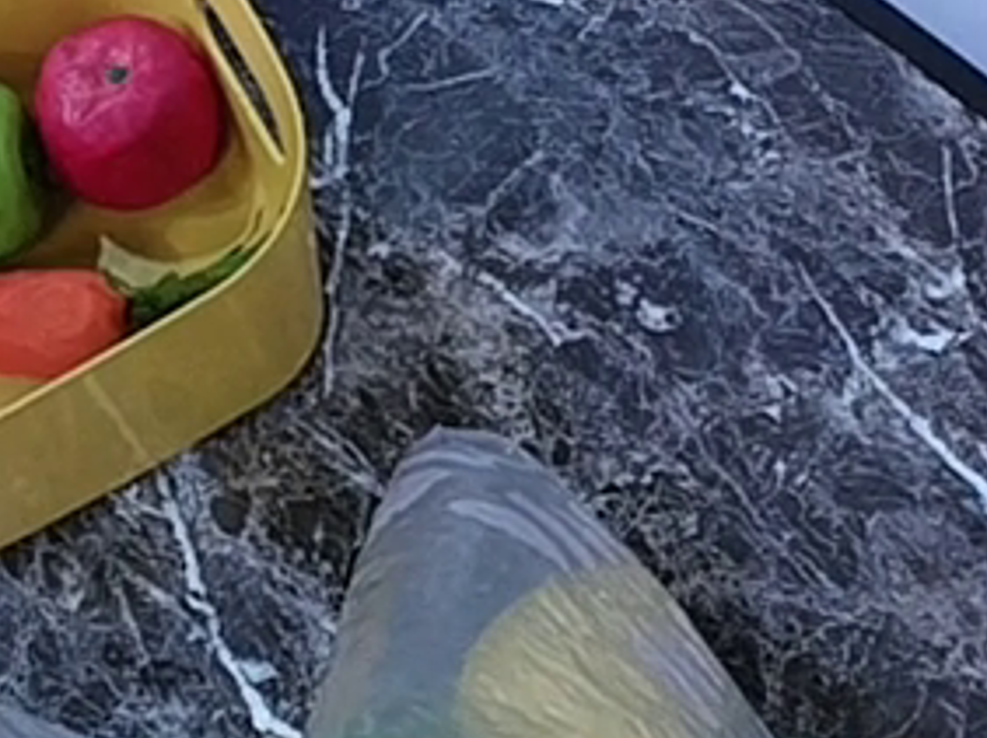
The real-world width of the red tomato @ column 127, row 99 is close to 68 millimeters.
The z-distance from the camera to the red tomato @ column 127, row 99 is 435 millimeters.
